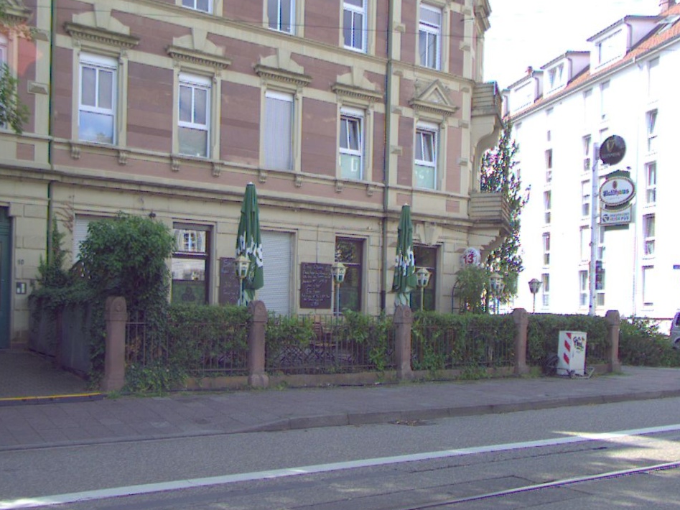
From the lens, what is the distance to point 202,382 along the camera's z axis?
11658 millimetres

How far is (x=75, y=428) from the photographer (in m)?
8.27

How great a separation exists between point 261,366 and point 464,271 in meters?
11.1

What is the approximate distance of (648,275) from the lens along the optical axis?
133ft

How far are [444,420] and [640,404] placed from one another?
4.22 m

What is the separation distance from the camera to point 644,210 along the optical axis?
1629 inches

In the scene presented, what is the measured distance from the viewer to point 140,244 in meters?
10.6

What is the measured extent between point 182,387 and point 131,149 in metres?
8.05

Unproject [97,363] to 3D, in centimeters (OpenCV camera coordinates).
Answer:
(-399, 169, 1114)

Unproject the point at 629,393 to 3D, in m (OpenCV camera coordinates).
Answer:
(5.54, 2.60, 14.44)

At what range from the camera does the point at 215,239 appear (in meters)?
18.6

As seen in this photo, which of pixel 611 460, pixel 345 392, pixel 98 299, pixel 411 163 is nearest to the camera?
pixel 611 460

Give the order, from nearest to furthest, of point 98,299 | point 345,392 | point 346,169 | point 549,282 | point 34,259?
1. point 98,299
2. point 345,392
3. point 34,259
4. point 346,169
5. point 549,282

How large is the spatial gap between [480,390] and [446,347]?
2.53 m

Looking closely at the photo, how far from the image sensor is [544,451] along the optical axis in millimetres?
7889

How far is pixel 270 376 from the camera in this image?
1253 cm

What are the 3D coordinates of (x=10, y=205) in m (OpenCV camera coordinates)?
(-7.43, -1.10, 15.23)

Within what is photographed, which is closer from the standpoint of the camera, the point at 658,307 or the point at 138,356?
the point at 138,356

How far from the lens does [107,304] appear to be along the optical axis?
10640 millimetres

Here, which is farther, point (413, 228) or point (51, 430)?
point (413, 228)

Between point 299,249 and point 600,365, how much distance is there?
832cm

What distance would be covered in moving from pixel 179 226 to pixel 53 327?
597cm

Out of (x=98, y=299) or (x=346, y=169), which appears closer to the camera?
(x=98, y=299)
